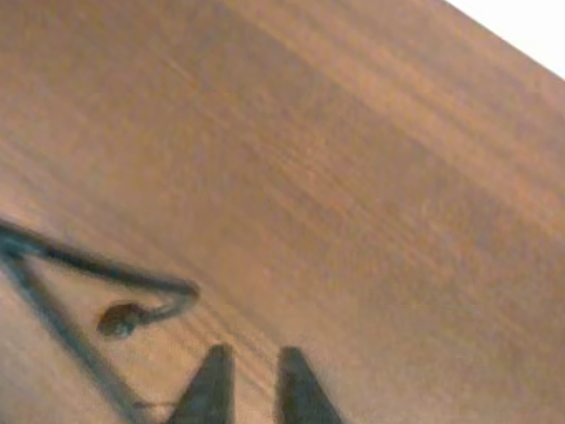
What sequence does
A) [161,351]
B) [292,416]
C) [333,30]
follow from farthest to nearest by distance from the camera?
[333,30], [161,351], [292,416]

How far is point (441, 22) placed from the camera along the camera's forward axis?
55.3 centimetres

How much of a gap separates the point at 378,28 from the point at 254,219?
9.31 inches

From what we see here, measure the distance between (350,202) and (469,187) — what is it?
0.381 feet

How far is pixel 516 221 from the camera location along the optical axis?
0.515m

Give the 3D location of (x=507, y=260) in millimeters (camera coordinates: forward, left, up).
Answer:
(507, -207, -44)

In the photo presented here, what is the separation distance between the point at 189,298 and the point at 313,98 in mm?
224

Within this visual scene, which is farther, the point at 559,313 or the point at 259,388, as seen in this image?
the point at 559,313

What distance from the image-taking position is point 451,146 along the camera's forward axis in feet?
1.724

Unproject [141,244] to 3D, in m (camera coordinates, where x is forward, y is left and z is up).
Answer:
(0.483, 0.127, -0.029)

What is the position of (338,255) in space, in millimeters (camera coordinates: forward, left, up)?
(495, -50, -39)

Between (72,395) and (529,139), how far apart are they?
0.482 meters

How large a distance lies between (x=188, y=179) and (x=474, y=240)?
0.892 ft

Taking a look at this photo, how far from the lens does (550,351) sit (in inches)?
19.39

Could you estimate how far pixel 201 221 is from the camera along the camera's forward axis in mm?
492

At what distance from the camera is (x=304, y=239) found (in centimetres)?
49.6

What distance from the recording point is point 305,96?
1.722 feet

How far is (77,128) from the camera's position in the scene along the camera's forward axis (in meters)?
0.500

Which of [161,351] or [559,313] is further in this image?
[559,313]

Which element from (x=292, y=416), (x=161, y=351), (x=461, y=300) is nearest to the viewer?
(x=292, y=416)

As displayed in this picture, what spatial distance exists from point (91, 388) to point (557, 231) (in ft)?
1.453

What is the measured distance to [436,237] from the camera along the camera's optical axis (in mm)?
506
